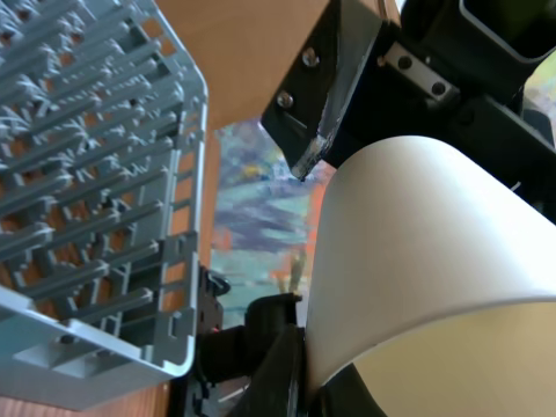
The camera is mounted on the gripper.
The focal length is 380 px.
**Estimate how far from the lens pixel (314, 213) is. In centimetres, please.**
approximately 107.0 centimetres

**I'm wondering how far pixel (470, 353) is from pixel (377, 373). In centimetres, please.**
approximately 3.2 centimetres

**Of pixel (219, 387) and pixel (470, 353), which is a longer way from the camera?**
pixel (219, 387)

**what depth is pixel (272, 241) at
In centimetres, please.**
approximately 113.4 centimetres

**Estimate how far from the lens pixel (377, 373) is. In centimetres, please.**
approximately 12.7 centimetres

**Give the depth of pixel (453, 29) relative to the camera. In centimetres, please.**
approximately 14.7 centimetres

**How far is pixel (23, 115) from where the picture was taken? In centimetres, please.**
approximately 38.6 centimetres

